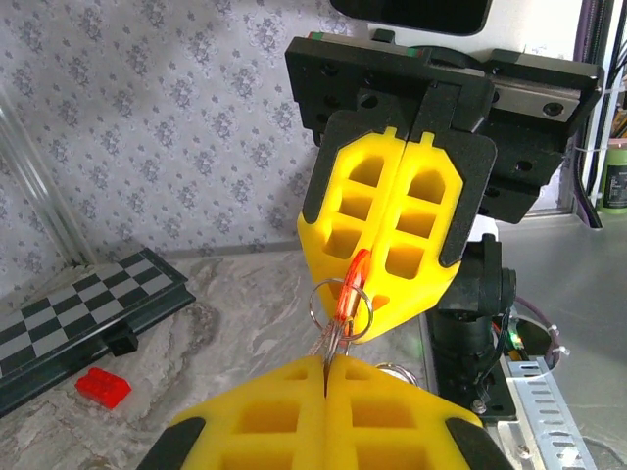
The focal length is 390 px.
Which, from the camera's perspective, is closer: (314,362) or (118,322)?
(314,362)

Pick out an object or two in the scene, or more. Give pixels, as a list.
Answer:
- keyring [312,299]

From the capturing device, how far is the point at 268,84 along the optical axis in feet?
2.12

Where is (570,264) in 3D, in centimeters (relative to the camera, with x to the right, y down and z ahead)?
(36.4, 4.2, 54.9)

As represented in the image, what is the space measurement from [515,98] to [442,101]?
0.03 meters

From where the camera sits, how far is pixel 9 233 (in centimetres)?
73.2

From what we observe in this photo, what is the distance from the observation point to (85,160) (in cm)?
75.9

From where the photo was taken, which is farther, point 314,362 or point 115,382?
point 115,382

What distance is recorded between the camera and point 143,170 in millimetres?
757

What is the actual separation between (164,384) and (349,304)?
18.18 inches

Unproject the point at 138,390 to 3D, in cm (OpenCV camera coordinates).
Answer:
(-22.7, 19.5, 48.1)

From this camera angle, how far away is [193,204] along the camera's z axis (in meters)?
0.78

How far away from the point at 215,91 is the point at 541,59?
62.5 centimetres

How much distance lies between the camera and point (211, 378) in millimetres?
479

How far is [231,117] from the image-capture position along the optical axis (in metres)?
0.68

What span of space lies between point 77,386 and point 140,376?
2.87 inches

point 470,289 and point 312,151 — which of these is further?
point 312,151

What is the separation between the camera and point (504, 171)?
14.6 cm
